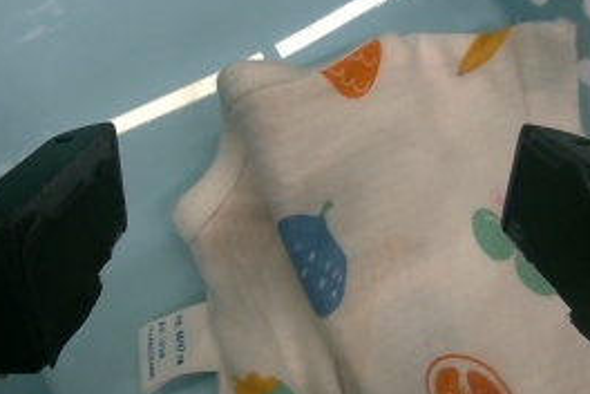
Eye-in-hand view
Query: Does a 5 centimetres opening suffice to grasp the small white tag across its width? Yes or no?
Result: yes
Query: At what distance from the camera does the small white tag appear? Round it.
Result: approximately 14 centimetres
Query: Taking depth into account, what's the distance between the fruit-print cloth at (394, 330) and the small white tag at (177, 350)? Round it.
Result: approximately 6 centimetres
